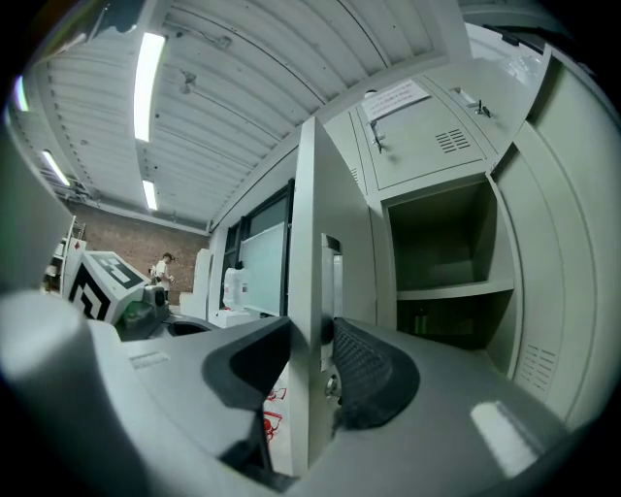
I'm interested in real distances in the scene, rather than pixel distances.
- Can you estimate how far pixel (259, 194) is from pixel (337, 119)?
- Roughly 2.17 m.
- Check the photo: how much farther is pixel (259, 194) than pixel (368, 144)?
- Something like 1.99 m.
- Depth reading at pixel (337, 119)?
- Depth: 0.48 m.
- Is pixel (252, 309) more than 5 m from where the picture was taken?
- no
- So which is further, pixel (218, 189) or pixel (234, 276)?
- Pixel (218, 189) sits farther back.
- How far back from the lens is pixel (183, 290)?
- About 3.28 m from the camera.
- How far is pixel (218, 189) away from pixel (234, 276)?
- 2.07 m or so.
